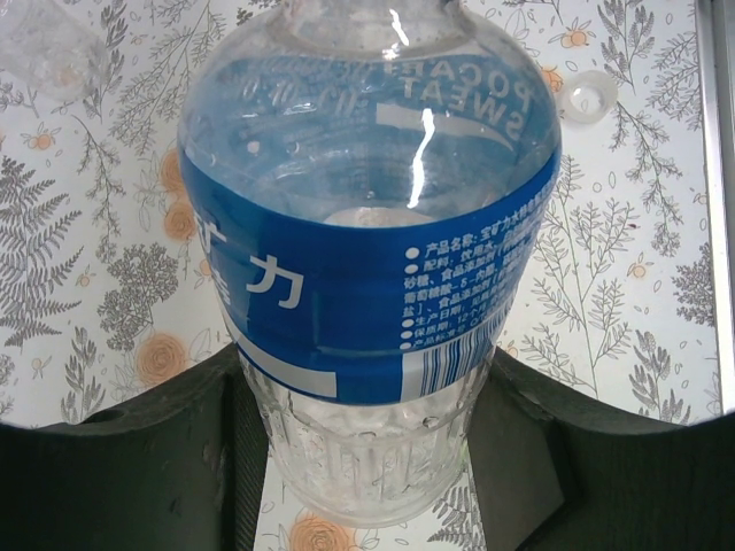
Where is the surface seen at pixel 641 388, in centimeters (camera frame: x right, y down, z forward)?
(17.9, 7.2, 28.7)

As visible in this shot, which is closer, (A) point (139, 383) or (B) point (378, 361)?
(B) point (378, 361)

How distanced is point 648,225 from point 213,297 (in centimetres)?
30.8

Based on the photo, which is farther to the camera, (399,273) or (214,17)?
(214,17)

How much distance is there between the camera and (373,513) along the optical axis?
124mm

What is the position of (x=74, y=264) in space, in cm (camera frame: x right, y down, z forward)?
(-22.8, -0.9, 35.2)

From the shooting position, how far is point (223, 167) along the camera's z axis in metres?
0.07

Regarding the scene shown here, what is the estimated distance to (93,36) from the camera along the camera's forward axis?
37.2cm

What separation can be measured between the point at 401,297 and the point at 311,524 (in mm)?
293

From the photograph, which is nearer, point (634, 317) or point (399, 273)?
point (399, 273)

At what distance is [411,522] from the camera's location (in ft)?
0.97

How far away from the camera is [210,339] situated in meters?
0.33

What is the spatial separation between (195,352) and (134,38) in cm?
26.4

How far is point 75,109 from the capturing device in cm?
36.8

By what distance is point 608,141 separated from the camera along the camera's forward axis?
0.31 m

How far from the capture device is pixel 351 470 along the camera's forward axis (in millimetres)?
105
